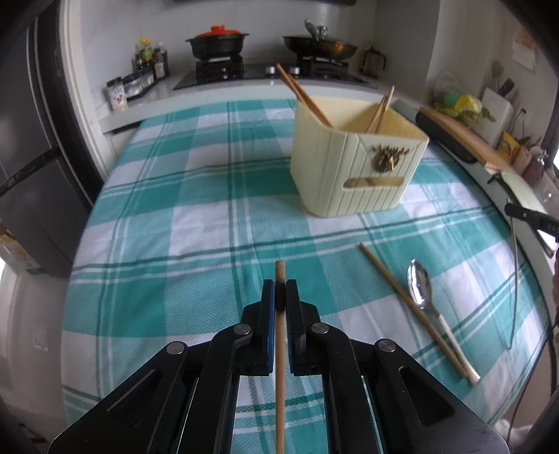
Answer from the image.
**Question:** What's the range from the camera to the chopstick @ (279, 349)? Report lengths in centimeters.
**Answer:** 11.3 centimeters

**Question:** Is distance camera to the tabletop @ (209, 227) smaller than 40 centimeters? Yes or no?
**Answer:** yes

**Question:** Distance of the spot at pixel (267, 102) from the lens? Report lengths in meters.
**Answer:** 0.542 meters

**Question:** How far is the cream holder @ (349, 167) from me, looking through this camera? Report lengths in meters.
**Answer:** 0.220 meters

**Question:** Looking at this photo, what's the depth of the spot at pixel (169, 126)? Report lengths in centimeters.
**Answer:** 45.9 centimeters

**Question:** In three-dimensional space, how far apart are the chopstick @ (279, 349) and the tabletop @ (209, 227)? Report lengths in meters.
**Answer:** 0.191 meters

